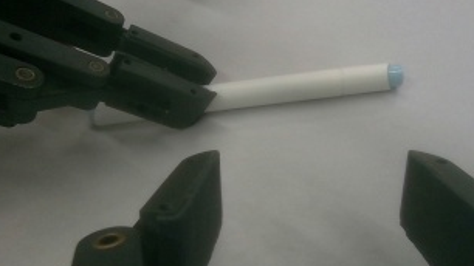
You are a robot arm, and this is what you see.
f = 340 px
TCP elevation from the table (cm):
2.4
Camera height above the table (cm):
12.0
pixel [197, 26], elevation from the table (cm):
0.0
